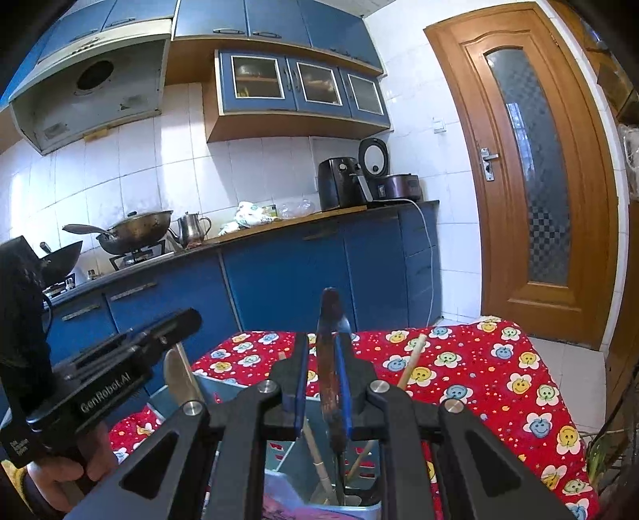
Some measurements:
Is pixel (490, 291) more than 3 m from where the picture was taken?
nope

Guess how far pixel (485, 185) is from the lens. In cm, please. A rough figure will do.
around 102 cm

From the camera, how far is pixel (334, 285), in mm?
around 943 mm

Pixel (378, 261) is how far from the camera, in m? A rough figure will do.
around 1.08 m

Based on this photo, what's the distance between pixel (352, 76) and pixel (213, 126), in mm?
around 921 mm

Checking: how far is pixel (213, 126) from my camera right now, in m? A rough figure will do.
around 0.87 m

